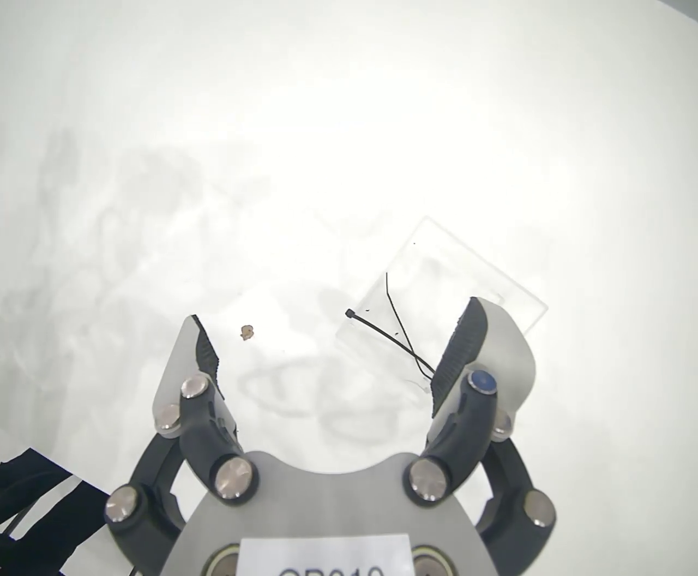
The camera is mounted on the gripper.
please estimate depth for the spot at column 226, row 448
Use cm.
Roughly 6.4 cm from the viewpoint.
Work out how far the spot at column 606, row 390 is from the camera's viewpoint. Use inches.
Somewhere near 7.5 in.
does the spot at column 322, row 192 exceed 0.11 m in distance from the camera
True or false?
True.
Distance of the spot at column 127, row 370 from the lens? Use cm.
The spot at column 127, row 370 sits about 23.9 cm away.
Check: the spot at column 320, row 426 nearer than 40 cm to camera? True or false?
True.
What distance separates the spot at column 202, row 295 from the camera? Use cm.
I'd estimate 22.4 cm.
